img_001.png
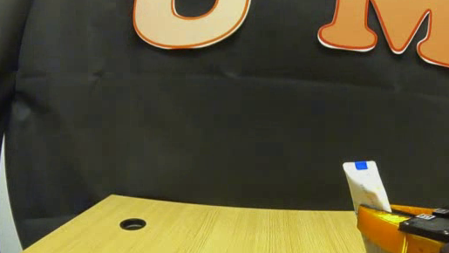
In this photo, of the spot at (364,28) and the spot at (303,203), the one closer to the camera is the spot at (364,28).
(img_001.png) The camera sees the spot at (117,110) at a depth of 63.7cm.
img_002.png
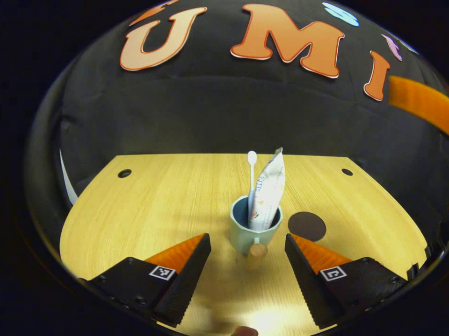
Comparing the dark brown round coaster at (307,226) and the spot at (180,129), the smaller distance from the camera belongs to the dark brown round coaster at (307,226).
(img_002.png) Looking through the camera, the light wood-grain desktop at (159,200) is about 36.4cm away.
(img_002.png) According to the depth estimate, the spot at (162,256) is 9.4cm from the camera.
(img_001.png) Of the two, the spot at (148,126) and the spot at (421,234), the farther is the spot at (148,126).
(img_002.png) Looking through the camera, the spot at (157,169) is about 49.5cm away.
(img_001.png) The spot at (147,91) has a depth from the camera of 61.7cm.
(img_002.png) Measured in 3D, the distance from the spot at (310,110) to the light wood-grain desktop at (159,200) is 58.7cm.
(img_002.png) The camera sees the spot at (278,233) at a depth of 26.5cm.
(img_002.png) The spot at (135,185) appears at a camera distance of 42.0cm.
